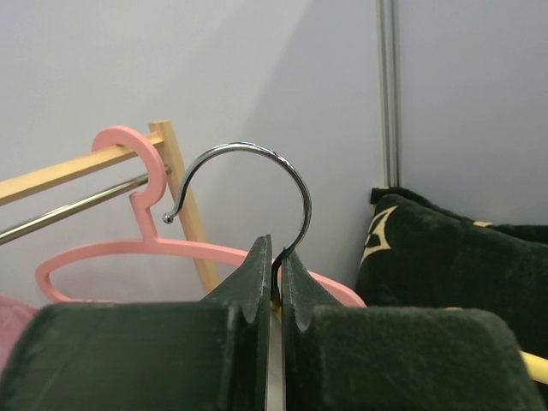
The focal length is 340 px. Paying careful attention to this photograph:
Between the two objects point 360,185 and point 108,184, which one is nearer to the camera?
point 108,184

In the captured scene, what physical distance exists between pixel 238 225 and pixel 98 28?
0.358 m

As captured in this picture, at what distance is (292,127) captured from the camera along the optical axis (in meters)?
0.625

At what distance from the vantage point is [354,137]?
2.363 ft

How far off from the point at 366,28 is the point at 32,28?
0.556 m

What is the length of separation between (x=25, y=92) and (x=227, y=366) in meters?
0.496

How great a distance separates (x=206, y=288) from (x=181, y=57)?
33.2 cm

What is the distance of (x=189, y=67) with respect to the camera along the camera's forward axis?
1.628ft

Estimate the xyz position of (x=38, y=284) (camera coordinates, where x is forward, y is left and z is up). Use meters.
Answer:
(0.451, 0.330, -0.104)

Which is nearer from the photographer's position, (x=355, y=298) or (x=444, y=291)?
(x=355, y=298)

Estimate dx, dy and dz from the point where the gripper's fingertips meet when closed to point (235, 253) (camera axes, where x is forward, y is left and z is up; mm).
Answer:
(154, 39, -22)

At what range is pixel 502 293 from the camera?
1.560 feet

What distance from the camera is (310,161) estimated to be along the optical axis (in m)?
0.668

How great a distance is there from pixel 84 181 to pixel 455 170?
67.4cm

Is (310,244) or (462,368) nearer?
(462,368)

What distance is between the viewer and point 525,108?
1.805ft

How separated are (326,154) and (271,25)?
261mm

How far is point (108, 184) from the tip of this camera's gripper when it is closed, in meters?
0.405

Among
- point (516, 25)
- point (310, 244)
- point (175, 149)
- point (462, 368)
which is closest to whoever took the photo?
point (462, 368)

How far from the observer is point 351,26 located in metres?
0.640

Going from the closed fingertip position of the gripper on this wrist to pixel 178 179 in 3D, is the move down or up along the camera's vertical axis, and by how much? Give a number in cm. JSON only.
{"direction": "up", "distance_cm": 4.8}

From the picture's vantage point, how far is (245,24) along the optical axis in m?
0.526

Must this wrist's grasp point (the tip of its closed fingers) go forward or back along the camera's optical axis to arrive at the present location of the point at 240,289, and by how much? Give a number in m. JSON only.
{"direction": "back", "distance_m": 0.060}

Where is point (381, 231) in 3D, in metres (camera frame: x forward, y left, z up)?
(0.680, -0.208, -0.047)

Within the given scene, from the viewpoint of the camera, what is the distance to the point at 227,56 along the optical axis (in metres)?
0.524

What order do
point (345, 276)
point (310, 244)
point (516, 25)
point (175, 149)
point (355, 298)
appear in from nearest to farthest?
point (355, 298)
point (175, 149)
point (516, 25)
point (310, 244)
point (345, 276)

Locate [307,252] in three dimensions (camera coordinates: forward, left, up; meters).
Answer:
(0.727, -0.062, -0.094)
